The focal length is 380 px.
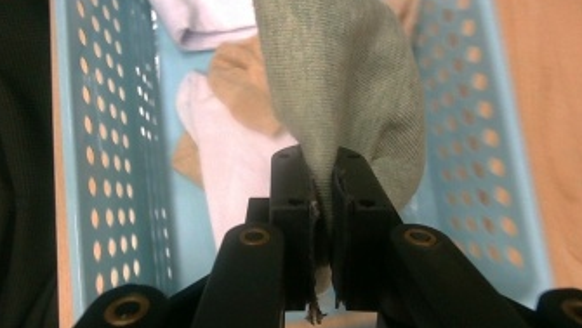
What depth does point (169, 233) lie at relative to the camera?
0.237 meters

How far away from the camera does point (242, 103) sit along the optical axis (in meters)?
0.226

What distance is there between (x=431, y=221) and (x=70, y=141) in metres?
0.217

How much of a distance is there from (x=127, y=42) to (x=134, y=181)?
9.2 cm

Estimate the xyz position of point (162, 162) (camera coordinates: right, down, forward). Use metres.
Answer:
(-0.083, -0.001, 0.242)

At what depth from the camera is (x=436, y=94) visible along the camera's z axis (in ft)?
0.790

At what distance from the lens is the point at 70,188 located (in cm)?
16.0

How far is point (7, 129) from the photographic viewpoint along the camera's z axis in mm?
249

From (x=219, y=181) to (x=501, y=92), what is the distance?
0.155m

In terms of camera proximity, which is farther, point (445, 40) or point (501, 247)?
point (445, 40)

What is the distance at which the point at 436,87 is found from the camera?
0.240 metres

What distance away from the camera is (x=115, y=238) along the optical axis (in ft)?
0.631

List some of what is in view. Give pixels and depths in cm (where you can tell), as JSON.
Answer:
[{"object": "grey-green sock", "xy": [344, 65]}, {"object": "basket wall", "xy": [119, 127], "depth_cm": 21.2}]

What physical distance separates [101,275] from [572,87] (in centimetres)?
33.3

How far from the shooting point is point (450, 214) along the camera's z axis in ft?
0.788

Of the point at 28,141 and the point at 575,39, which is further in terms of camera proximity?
the point at 575,39

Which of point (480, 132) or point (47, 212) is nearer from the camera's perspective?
point (480, 132)

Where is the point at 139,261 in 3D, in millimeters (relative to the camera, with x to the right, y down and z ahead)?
(-89, 57, 218)
